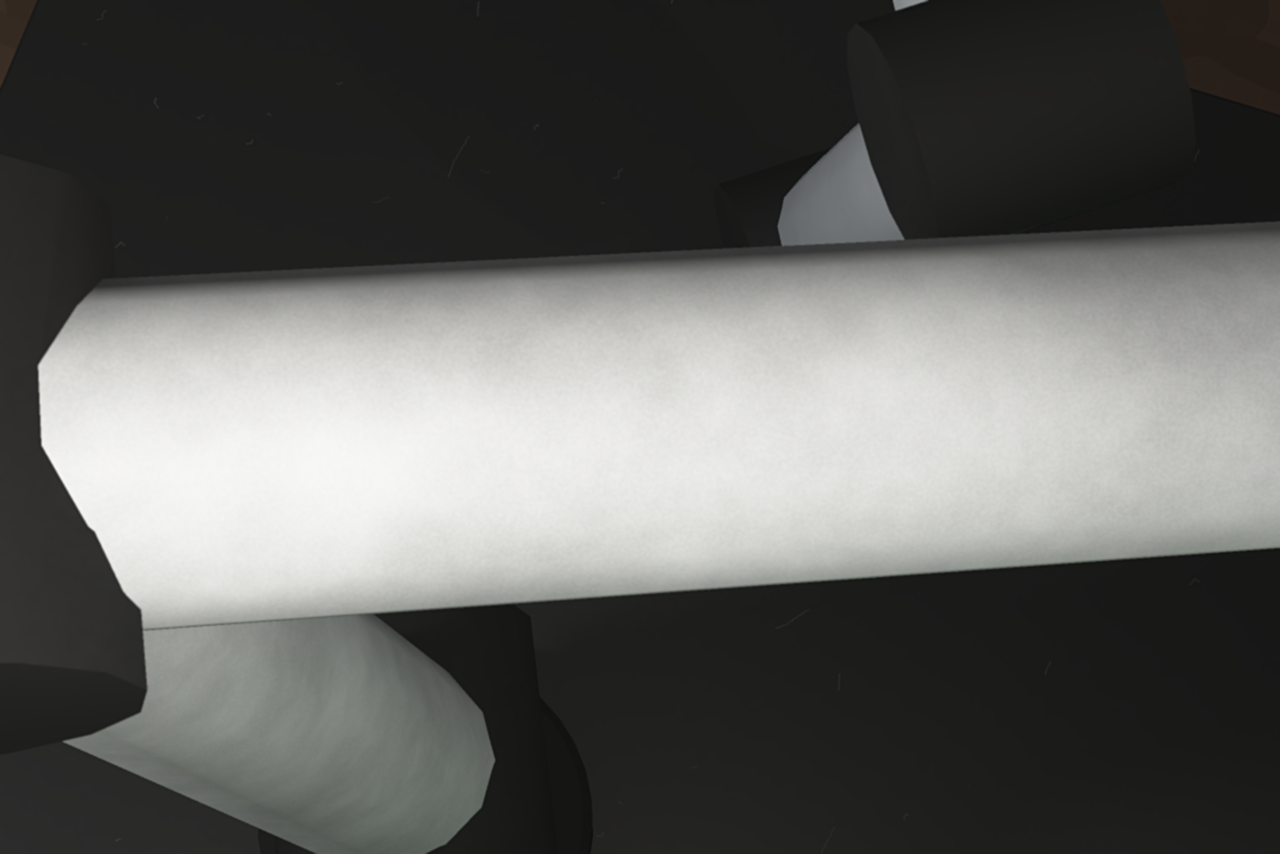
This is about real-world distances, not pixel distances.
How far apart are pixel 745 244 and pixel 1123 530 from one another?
53.3cm

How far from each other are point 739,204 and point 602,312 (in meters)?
0.56

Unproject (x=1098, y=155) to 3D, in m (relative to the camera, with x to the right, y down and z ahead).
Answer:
(0.137, -0.081, 0.876)

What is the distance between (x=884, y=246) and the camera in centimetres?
72.5

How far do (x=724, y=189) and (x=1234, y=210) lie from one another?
27.3cm

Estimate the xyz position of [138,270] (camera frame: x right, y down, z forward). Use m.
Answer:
(-0.232, -0.073, 1.364)

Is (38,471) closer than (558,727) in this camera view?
Yes

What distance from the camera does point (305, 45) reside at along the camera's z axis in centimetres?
139.6

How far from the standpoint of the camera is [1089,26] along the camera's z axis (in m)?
0.87

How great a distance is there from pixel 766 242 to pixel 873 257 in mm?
513

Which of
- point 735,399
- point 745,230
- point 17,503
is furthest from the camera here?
point 745,230

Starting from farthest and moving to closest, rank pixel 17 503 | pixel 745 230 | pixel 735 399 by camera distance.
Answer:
pixel 745 230 > pixel 735 399 > pixel 17 503

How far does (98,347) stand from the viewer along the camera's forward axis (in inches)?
26.13

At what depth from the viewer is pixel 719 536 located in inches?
27.34

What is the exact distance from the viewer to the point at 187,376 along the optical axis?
66.3cm

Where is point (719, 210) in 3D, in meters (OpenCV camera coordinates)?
(0.035, -0.094, 1.278)

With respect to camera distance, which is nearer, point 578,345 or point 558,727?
point 578,345

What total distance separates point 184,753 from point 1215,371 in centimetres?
32.1

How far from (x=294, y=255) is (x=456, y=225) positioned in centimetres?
7.6

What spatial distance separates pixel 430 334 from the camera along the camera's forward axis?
678 mm

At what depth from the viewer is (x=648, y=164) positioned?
54.35 inches

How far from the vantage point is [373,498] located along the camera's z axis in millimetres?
669
